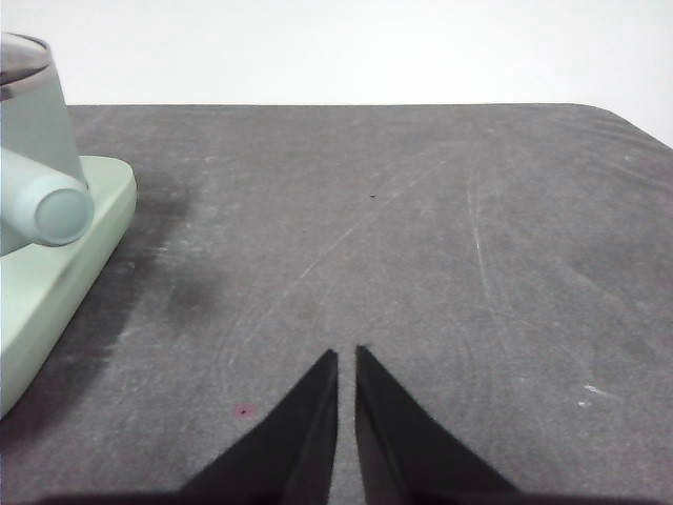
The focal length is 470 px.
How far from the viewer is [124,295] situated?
1.062 feet

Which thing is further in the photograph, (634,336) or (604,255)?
(604,255)

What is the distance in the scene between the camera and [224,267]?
13.90 inches

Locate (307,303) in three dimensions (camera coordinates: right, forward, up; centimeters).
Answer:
(-2.5, 32.2, -3.6)

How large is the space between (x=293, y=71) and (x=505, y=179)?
1.116 feet

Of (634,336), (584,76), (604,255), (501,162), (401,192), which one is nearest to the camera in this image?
(634,336)

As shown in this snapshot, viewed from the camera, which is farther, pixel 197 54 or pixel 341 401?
pixel 197 54

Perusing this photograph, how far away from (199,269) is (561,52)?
59.7 centimetres

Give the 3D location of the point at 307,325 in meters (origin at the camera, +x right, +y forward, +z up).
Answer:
(-0.024, 0.304, -0.048)

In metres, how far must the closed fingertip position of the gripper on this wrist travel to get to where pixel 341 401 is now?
0.142

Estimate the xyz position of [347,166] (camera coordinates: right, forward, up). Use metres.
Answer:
(0.003, 0.511, 0.091)

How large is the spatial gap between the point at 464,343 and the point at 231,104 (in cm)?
52.6

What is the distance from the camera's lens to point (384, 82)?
678 mm

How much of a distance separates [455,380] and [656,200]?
33.4 cm

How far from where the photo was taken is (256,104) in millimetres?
683

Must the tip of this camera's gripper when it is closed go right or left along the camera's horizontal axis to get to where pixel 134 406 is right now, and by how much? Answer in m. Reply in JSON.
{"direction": "left", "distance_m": 0.111}

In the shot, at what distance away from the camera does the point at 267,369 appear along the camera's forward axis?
0.894 feet

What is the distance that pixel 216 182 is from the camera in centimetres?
47.1

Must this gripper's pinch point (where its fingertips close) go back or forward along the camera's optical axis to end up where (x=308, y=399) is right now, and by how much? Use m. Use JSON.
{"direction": "back", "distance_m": 0.030}

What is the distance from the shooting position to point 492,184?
0.484 m

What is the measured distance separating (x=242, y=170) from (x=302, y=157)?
0.072 m

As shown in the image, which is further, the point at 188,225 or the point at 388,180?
the point at 388,180

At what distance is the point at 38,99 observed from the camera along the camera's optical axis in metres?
0.262

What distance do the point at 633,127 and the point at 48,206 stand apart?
2.306 ft

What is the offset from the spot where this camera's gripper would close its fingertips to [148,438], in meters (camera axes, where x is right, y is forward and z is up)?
(-0.097, 0.111, -0.062)

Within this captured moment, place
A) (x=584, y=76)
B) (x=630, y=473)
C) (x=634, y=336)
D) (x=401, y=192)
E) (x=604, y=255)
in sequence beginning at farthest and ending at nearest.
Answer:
(x=584, y=76)
(x=401, y=192)
(x=604, y=255)
(x=634, y=336)
(x=630, y=473)

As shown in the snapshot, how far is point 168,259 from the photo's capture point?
14.18 inches
